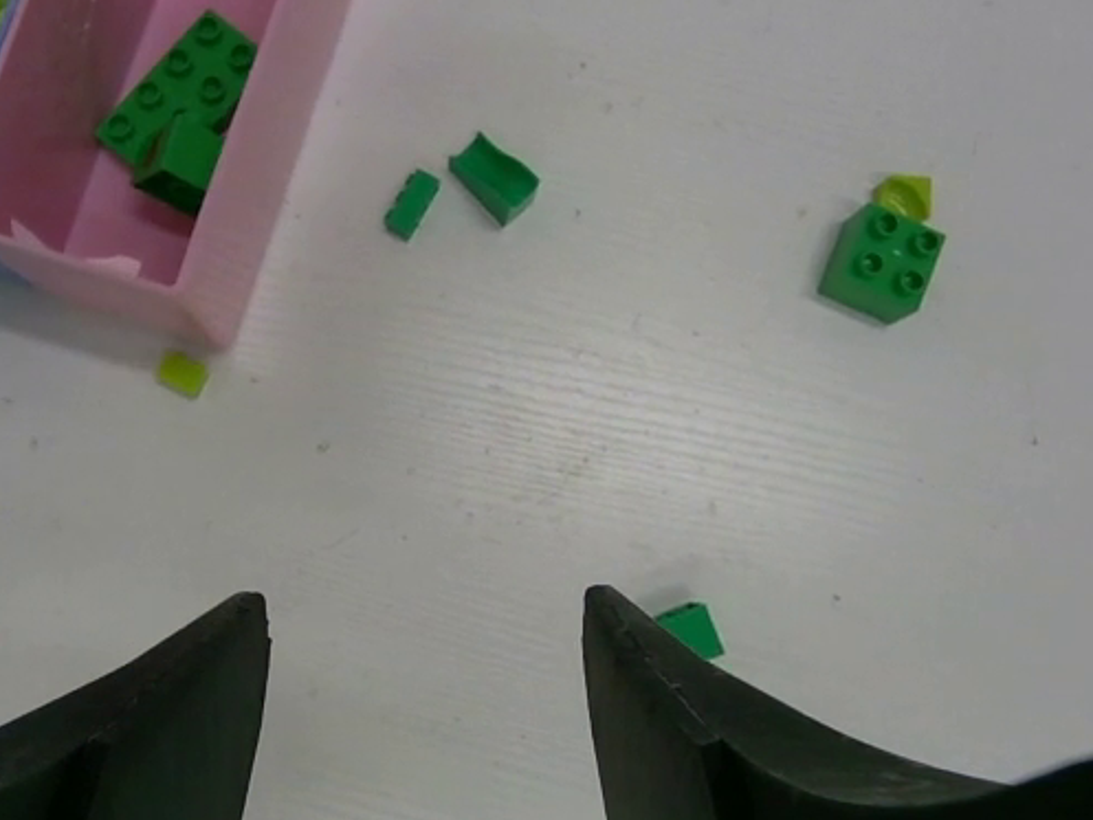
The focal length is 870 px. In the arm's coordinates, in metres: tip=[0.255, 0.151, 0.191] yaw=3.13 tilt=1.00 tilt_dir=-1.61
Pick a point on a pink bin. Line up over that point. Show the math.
Pink bin: pixel (38, 192)
Where the gripper would land: (427, 607)
Offset right in the picture ≈ -0.130 m
Offset up in the picture ≈ 0.140 m
Picture right, in the arm's axes = (cos(yaw), sin(yaw)) = (cos(3.13), sin(3.13)) = (-1.000, 0.012)
Picture up, in the arm's axes = (-sin(yaw), cos(yaw)) = (-0.012, -1.000)
Move = offset right × picture right + offset up × picture up = -0.130 × (-1.000, 0.012) + 0.140 × (-0.012, -1.000) = (0.128, -0.142) m
New position = tip + move = (0.255, 0.151) + (0.128, -0.142) = (0.383, 0.009) m
Distance to move = √(0.128² + (-0.142)²) = 0.191 m
Lined up before moving (within 0.02 m)? 0.191 ≥ 0.02, so no
